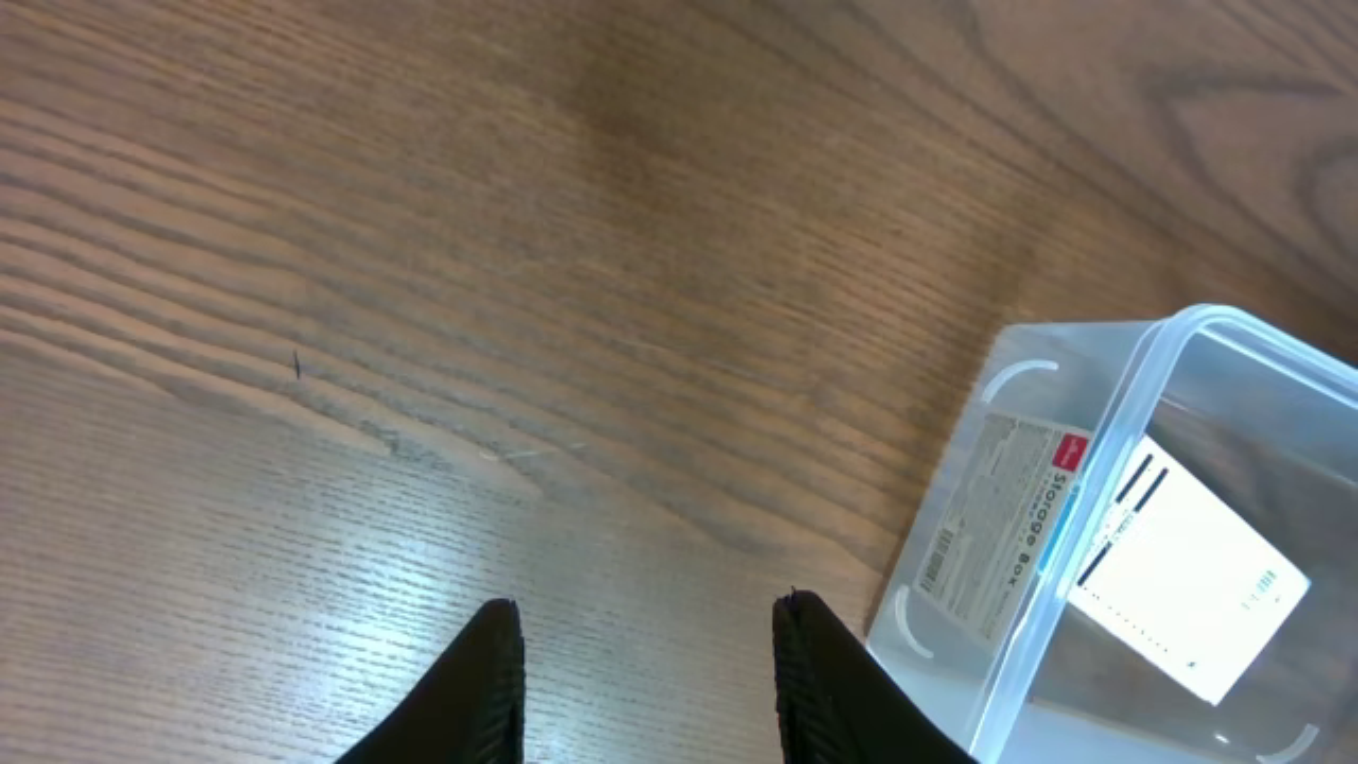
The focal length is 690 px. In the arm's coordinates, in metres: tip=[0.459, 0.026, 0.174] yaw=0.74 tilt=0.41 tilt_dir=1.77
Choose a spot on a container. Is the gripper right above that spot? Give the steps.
Container: pixel (1219, 395)
Where the gripper would land: (577, 421)
Error right in the picture ≈ 0.306 m
Error up in the picture ≈ 0.006 m
Picture right, in the arm's axes = (cos(yaw), sin(yaw)) = (cos(0.74), sin(0.74)) = (0.738, 0.674)
Picture up, in the arm's axes = (-sin(yaw), cos(yaw)) = (-0.674, 0.738)
Move = error right × picture right + error up × picture up = 0.306 × (0.738, 0.674) + 0.006 × (-0.674, 0.738) = (0.222, 0.211) m
Target = tip + move = (0.459, 0.026) + (0.222, 0.211) = (0.681, 0.237) m
Distance to move = √(0.222² + 0.211²) = 0.306 m
Lined up (within 0.02 m)? 0.306 ≥ 0.02, so no
